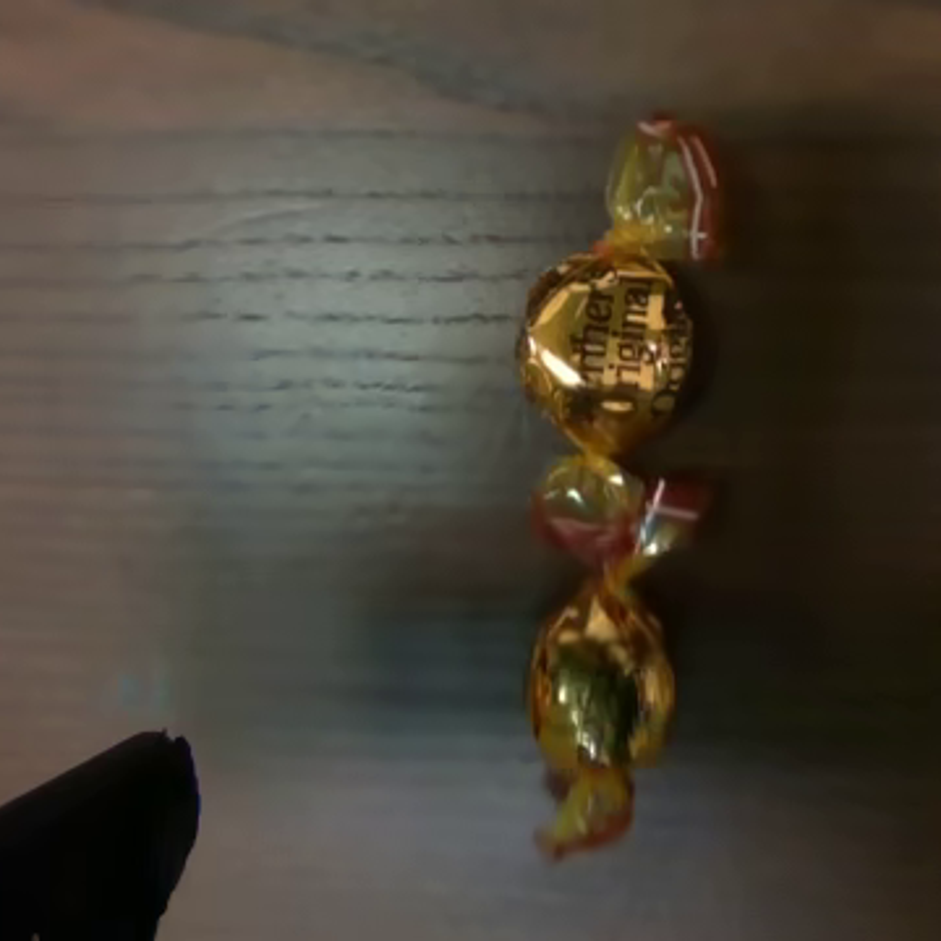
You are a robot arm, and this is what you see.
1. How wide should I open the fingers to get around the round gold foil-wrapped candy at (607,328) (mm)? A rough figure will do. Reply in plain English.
Close to 21 millimetres.
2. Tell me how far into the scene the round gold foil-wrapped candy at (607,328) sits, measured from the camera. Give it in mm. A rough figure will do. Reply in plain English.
The camera is 104 millimetres from the round gold foil-wrapped candy at (607,328).
